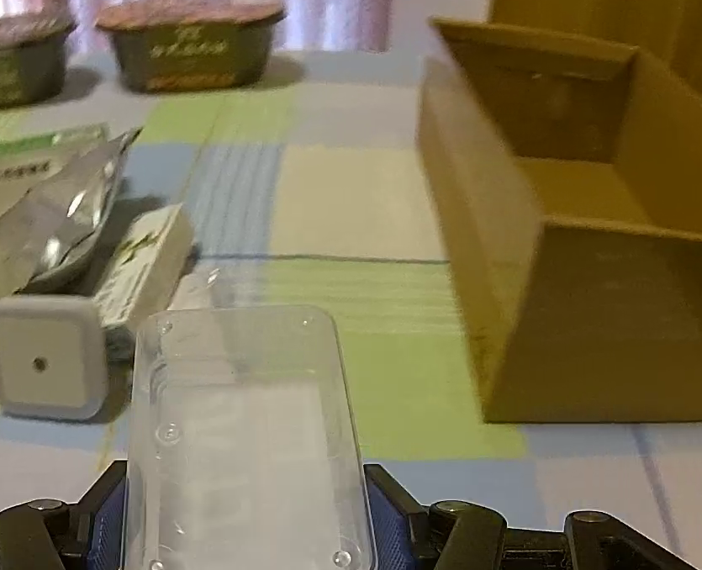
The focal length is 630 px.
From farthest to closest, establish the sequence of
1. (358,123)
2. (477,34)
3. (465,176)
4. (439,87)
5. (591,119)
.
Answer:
(358,123) > (591,119) > (477,34) > (439,87) > (465,176)

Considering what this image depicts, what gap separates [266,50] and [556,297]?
514 mm

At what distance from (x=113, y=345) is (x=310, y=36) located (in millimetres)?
1476

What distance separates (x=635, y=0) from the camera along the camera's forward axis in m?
0.775

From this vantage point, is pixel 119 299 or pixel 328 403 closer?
pixel 328 403

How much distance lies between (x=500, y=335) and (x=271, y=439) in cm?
20.3

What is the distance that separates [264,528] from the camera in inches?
4.67

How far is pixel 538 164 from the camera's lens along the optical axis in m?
0.591

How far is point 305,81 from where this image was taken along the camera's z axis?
2.340 feet

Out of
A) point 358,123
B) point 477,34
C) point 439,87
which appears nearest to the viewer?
point 439,87

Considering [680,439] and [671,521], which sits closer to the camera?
[671,521]

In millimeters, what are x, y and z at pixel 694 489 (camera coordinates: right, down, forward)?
(201, 111, 308)

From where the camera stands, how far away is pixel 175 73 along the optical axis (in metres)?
0.647

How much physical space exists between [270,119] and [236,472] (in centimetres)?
53.9

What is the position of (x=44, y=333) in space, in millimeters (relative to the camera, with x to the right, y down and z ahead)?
(-154, 23, 291)

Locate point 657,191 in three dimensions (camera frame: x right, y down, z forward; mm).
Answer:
(281, -87, 521)

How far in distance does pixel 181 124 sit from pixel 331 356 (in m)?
0.513

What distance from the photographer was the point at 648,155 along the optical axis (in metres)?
0.531

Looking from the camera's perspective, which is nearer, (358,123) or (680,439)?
(680,439)

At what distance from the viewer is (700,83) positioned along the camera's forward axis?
0.862 meters

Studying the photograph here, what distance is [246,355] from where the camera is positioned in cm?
14.8

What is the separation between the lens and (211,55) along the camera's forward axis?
640 mm
